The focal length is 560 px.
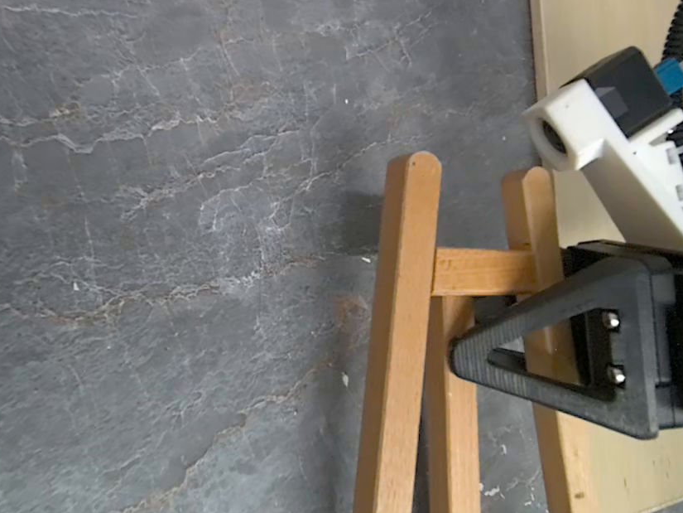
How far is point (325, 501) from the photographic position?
0.772ft

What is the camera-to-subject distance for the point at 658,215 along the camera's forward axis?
0.258 m

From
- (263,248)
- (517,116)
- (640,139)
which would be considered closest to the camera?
(263,248)

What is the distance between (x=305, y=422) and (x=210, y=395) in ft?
0.154

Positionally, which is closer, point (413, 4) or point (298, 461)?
point (298, 461)

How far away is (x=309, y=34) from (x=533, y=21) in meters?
0.217

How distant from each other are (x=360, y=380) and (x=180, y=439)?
0.297 feet

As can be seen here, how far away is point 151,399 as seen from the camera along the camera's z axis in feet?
0.608

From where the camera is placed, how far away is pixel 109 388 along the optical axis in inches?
6.89

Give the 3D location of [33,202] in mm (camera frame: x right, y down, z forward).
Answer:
(-97, -16, 162)

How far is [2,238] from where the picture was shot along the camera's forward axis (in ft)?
0.509

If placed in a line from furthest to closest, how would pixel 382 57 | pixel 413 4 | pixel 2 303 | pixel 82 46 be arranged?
pixel 413 4
pixel 382 57
pixel 82 46
pixel 2 303

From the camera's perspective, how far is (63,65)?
0.172 meters

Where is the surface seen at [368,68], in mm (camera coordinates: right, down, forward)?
(12, -89, 281)

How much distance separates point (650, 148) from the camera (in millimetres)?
254

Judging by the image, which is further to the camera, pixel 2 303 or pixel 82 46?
pixel 82 46

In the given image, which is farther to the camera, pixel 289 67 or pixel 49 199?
pixel 289 67

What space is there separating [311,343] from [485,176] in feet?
0.538

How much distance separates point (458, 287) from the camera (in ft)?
0.812

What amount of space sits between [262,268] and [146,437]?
0.074 m

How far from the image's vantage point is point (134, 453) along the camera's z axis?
18.0 centimetres

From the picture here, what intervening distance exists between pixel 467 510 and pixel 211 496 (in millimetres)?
122

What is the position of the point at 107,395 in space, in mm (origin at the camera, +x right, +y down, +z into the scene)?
(-77, 42, 174)
